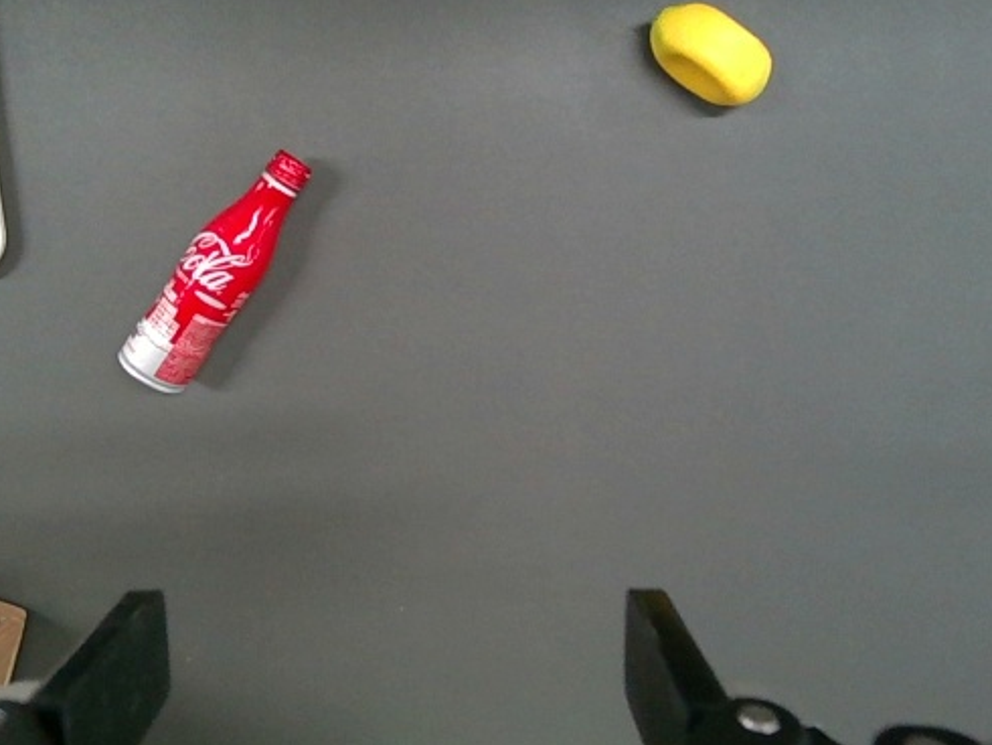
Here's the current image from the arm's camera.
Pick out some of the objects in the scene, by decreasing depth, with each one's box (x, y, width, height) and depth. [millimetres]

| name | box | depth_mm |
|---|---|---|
| red bottle | [117, 152, 193, 241] | 525 |
| yellow object | [650, 2, 121, 105] | 501 |

